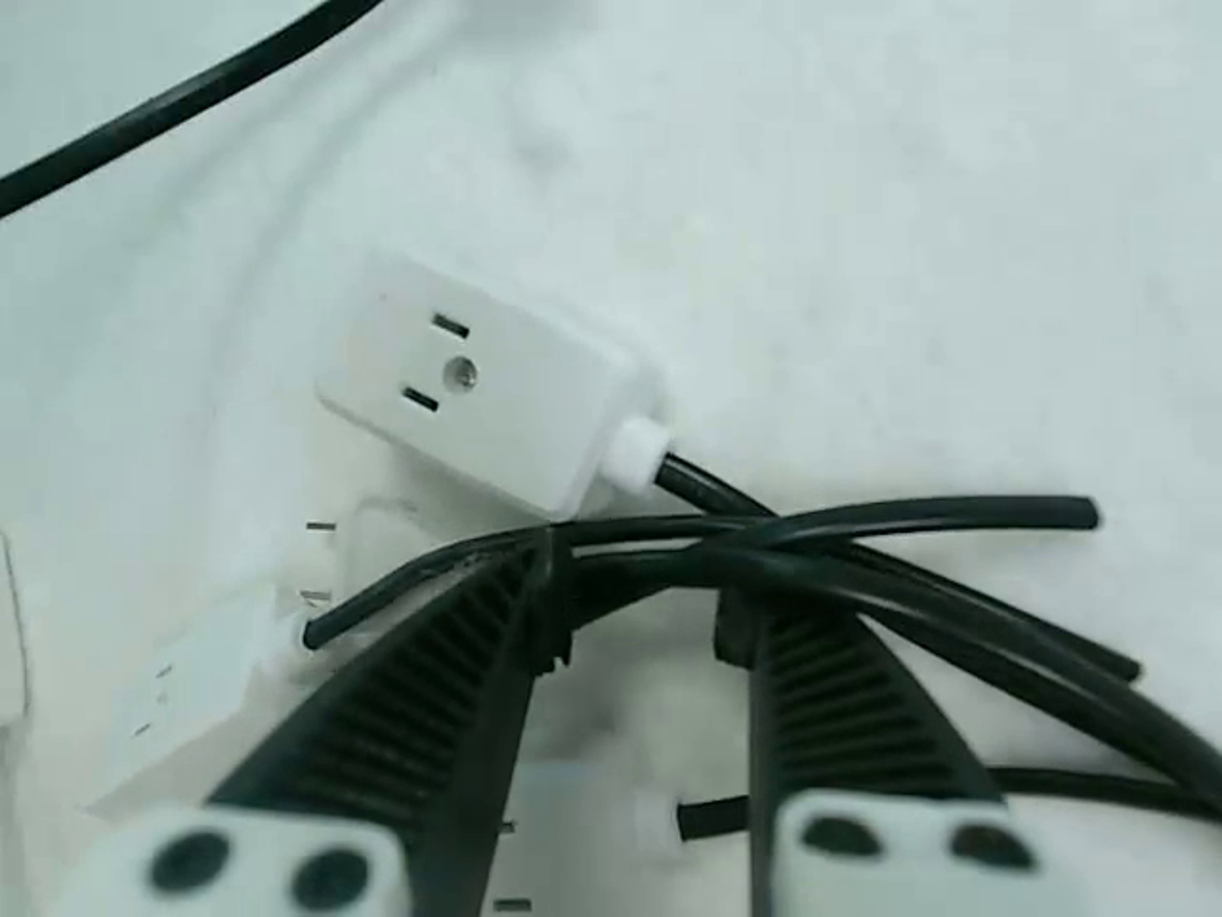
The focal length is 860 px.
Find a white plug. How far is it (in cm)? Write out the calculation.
Position in the image: (520, 400)
Edges: (357, 317), (657, 467)
Size in pixels = √((657 - 357)² + (467 - 317)²) = 335 px
Real size ≈ 5.2 cm
Depth = focal length · real size / size in pixels = 860 · 5.2 / 335 = 13.3 cm
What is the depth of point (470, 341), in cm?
12.4
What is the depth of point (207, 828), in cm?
7.5
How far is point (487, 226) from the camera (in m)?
0.146
